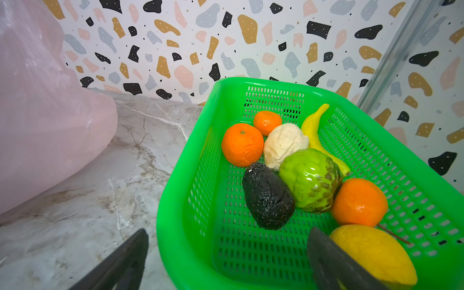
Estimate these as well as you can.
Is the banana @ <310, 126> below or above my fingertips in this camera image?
Above
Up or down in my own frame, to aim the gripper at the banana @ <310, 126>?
Down
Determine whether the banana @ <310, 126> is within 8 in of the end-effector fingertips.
No
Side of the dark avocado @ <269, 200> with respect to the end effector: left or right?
Right
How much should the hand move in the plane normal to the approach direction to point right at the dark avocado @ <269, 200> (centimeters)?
Right 4.4 cm, down 4.3 cm
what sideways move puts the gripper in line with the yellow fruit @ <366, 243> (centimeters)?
Right 12.3 cm
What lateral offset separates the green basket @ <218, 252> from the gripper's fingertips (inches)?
Left 0.5 in
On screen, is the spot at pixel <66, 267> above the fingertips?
No
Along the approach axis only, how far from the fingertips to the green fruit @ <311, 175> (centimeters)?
9.3 cm
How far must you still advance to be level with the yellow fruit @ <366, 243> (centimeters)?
3.1 cm
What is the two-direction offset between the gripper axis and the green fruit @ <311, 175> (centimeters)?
Right 9.7 cm, down 2.8 cm
